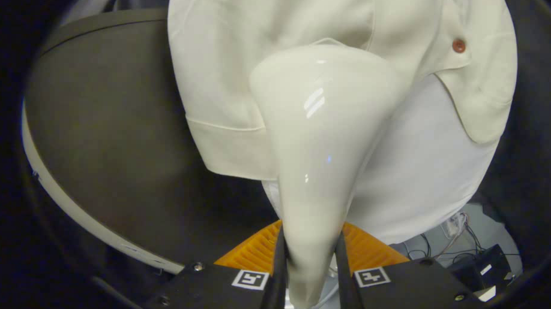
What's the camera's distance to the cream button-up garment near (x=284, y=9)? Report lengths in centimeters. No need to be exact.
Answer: About 10 centimeters.
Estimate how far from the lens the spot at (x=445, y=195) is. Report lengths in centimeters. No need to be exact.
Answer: 18 centimeters, roughly.
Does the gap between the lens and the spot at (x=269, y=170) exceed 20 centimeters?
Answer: no
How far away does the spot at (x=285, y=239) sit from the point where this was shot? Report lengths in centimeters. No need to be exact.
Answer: It's about 12 centimeters away.
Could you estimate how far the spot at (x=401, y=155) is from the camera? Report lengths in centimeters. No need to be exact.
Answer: It's about 16 centimeters away.
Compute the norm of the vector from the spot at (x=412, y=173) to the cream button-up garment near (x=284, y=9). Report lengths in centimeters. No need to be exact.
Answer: Approximately 21 centimeters.
